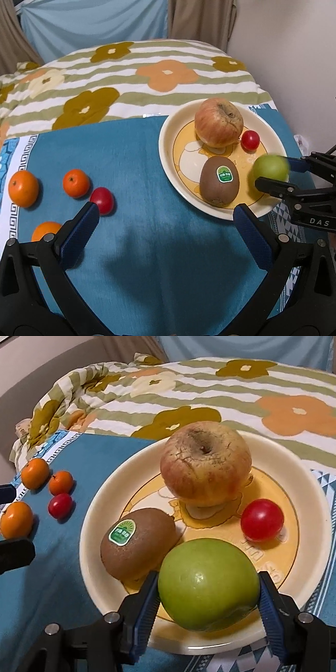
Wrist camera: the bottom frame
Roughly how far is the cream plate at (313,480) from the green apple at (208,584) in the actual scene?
12 cm.

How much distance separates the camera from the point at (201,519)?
18 cm.

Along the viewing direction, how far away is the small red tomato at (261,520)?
14 cm.

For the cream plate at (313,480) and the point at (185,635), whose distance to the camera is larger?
The cream plate at (313,480).

